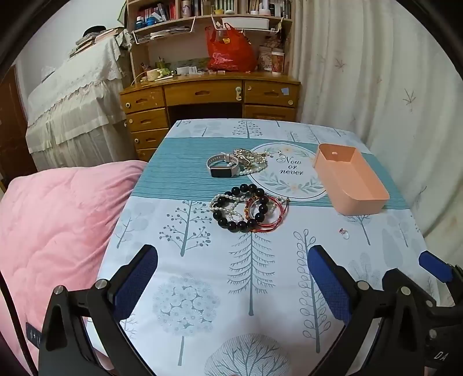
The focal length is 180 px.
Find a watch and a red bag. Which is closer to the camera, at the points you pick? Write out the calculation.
Watch: pixel (217, 171), depth ≈ 34.2 cm
Red bag: pixel (233, 56), depth ≈ 86.9 cm
Compare the depths: 34.2 < 86.9
Closer: watch
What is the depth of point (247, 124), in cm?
52.4
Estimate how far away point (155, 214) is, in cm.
29.3
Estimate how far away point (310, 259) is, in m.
0.10
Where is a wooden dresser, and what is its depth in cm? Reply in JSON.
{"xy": [153, 106], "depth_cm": 98.5}
